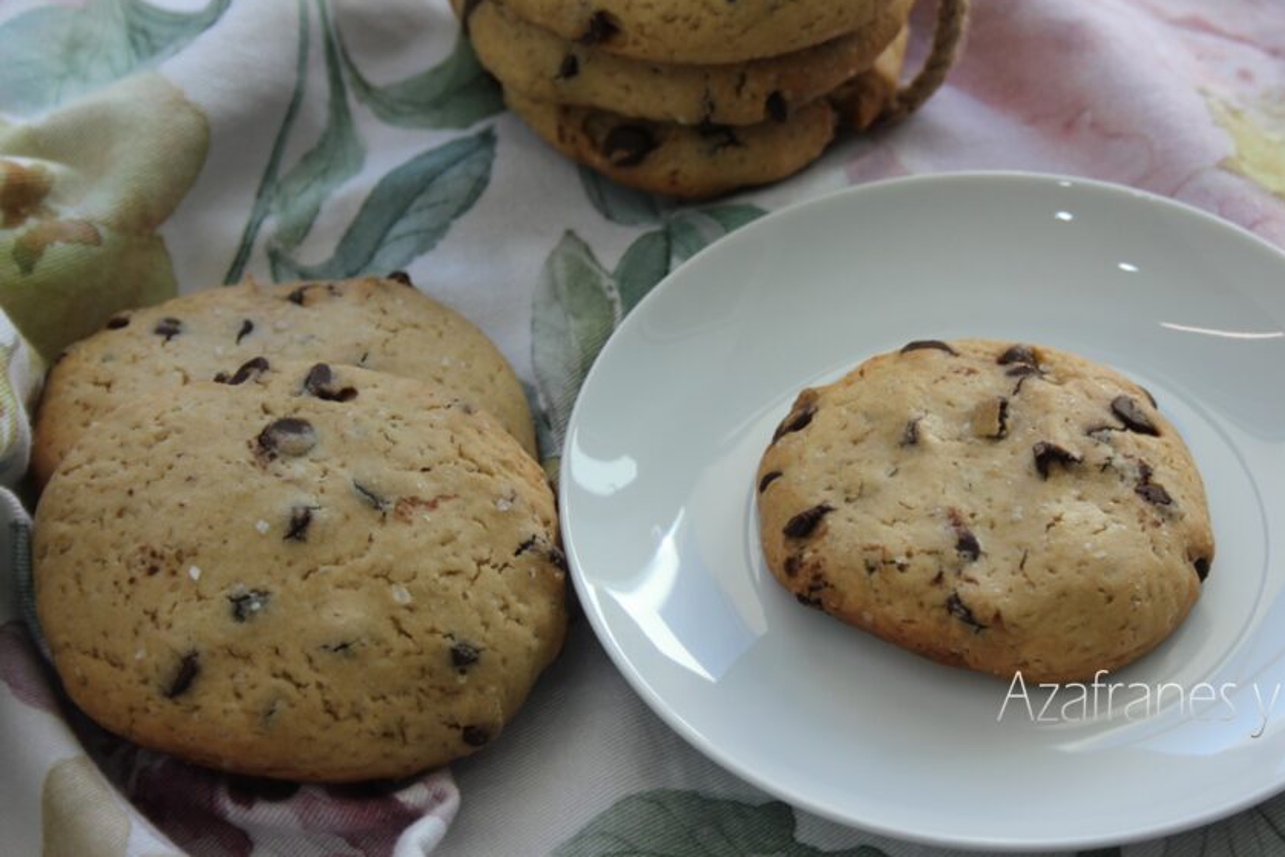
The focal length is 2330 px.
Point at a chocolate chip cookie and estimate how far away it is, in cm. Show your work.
Pixel: (302, 572)
Endpoints: (34, 563), (561, 586)
Apparent size = √((561 - 34)² + (586 - 563)²) = 528 px
Physical size ≈ 8.8 cm
Depth = focal length · physical size / apparent size = 2330 · 8.8 / 528 = 38.8 cm
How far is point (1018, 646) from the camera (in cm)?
38.2
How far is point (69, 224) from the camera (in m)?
0.449
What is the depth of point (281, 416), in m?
0.403
